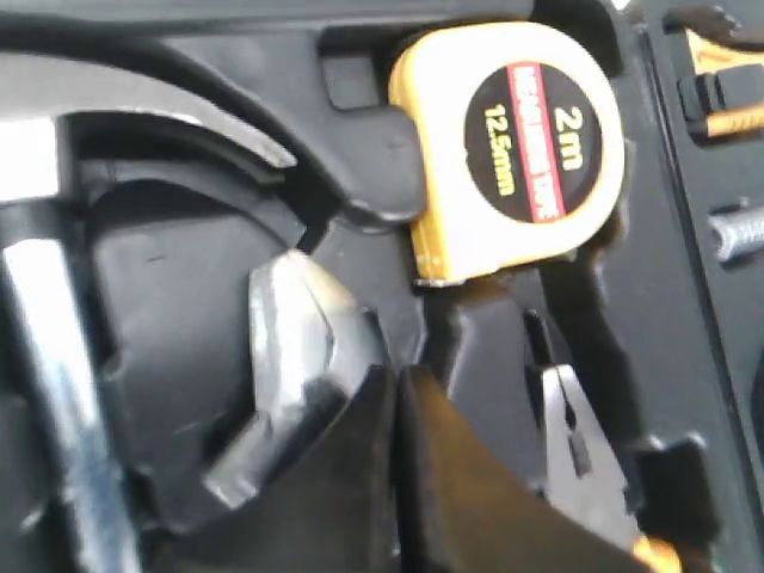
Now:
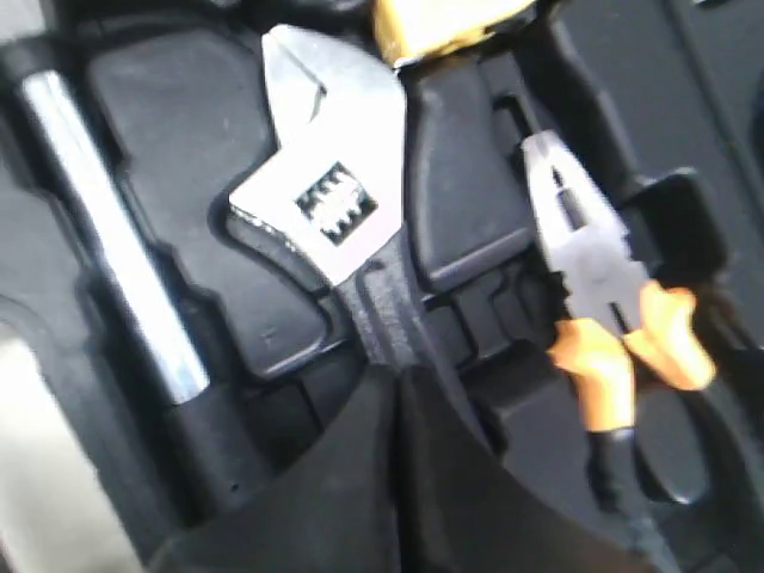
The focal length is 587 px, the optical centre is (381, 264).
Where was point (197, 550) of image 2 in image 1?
on the gripper
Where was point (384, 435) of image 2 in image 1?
on the gripper
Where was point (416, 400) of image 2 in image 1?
on the gripper
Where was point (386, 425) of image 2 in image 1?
on the gripper
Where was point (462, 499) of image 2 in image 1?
on the gripper
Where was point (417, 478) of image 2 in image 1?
on the gripper
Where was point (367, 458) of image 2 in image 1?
on the gripper
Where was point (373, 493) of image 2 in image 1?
on the gripper
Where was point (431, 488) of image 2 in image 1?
on the gripper
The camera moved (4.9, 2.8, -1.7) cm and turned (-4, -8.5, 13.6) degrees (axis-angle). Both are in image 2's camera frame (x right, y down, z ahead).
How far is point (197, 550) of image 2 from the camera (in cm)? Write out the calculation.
Match in image 1: it moves with the camera, so can't triangulate
Depth by eye ≈ 5.5 cm
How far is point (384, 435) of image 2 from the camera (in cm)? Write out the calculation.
Match in image 1: it moves with the camera, so can't triangulate
Depth by eye ≈ 8.9 cm
